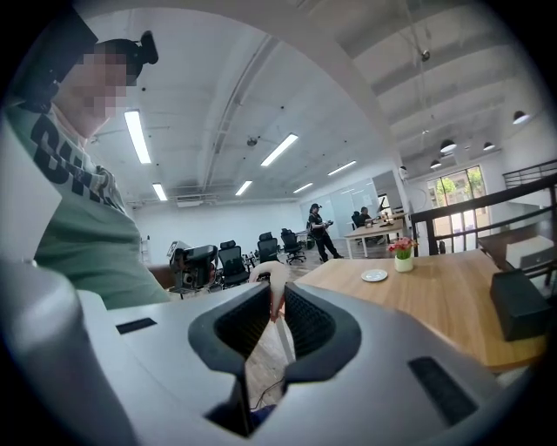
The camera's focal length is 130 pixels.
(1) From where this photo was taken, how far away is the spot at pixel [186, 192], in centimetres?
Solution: Approximately 432.8 centimetres.
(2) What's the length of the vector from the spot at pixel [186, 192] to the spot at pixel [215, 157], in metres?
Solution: Approximately 2.233 metres.
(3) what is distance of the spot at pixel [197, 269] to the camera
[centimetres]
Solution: Approximately 31.6 centimetres.
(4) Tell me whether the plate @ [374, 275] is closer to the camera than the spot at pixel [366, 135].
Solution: Yes.
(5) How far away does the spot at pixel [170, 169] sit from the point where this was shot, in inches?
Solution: Approximately 115.8 inches.
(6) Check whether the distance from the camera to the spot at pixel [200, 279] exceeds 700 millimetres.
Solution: No.
